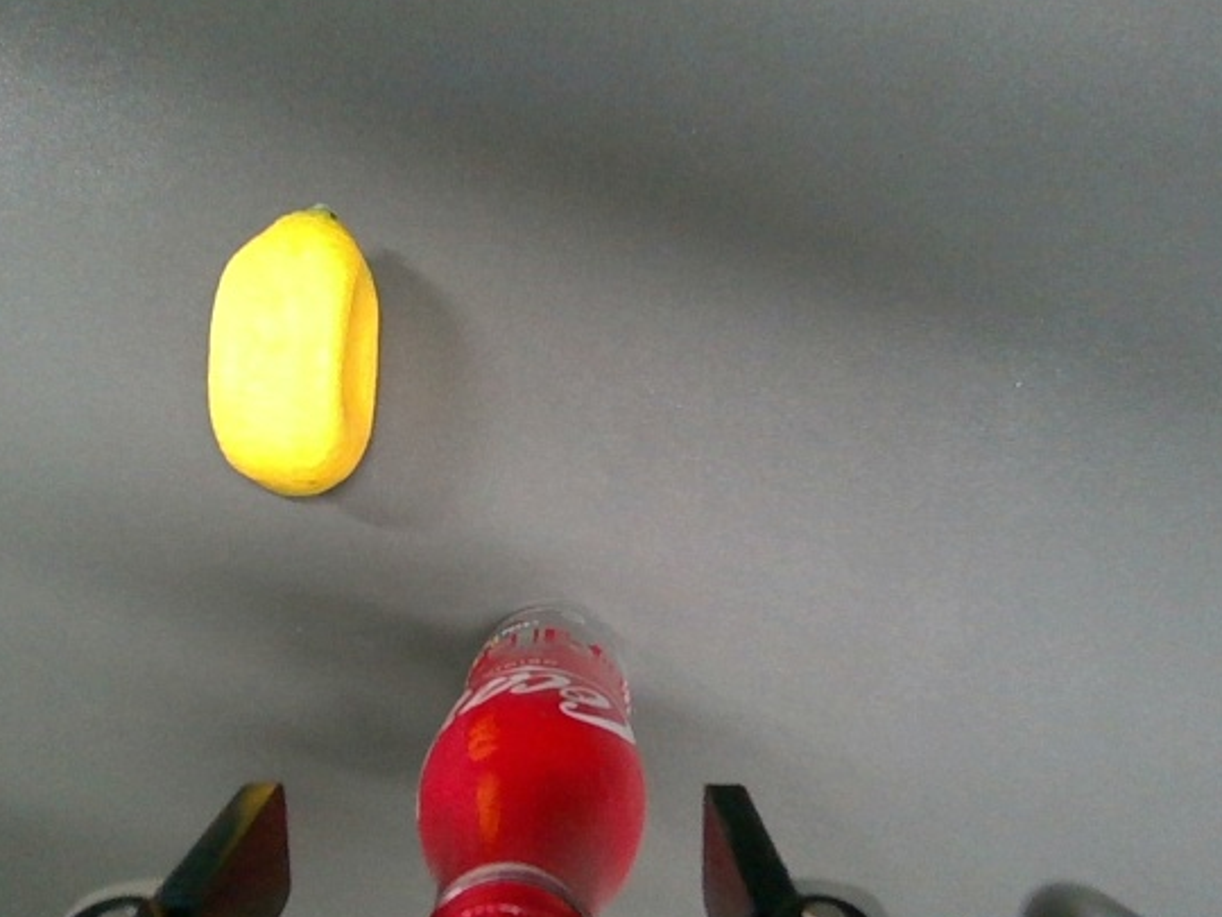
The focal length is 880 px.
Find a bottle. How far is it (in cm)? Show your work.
Location: (530, 798)
Edges: (419, 828), (638, 839)
Apparent span = √((638 − 419)² + (839 − 828)²) = 219 px
Real span ≈ 4.3 cm
Depth = focal length × real span ÷ apparent span = 880 × 4.3 ÷ 219 = 17.3 cm
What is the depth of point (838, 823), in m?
0.301
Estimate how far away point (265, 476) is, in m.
0.258
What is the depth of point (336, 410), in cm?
24.8
